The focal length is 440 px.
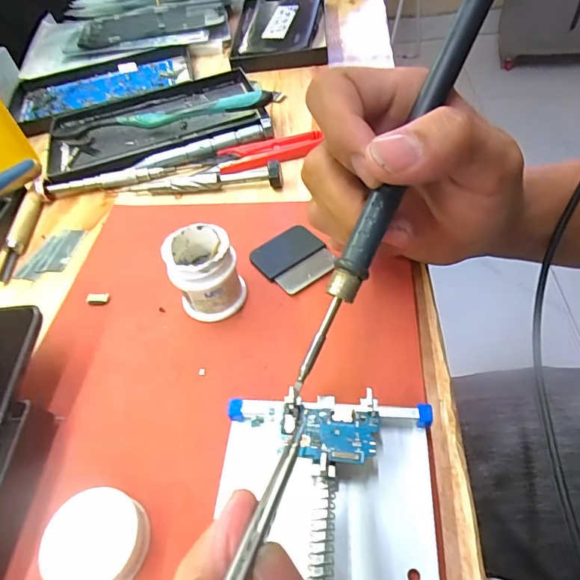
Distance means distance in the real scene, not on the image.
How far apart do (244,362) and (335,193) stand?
0.09 metres

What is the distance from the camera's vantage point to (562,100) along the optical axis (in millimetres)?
1669

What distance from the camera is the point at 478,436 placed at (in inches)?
11.81

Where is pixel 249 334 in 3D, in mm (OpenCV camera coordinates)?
(-21, 23, 222)

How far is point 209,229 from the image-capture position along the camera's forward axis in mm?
218

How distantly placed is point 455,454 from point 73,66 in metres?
0.48

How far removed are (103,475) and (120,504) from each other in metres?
0.03

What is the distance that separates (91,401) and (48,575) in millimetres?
74

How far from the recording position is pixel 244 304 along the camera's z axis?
232 millimetres

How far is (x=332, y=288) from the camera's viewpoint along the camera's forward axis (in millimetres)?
164

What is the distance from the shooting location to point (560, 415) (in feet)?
0.99

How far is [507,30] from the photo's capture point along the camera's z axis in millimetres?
1453

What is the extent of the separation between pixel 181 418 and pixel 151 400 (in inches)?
0.77

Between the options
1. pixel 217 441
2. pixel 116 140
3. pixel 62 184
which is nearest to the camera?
pixel 217 441

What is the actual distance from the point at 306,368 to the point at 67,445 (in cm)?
11.6

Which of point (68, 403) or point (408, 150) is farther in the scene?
point (68, 403)

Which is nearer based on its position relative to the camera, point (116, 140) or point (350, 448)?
point (350, 448)

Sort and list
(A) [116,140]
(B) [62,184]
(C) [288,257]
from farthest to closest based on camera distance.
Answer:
(A) [116,140]
(B) [62,184]
(C) [288,257]

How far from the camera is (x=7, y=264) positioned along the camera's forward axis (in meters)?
0.28

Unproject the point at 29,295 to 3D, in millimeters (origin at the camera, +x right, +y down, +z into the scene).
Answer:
(-160, 3, 267)

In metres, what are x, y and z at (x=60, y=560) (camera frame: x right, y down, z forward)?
(-0.079, 0.094, 0.151)

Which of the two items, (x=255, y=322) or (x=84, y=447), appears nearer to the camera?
(x=84, y=447)

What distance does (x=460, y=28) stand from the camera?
17.0cm
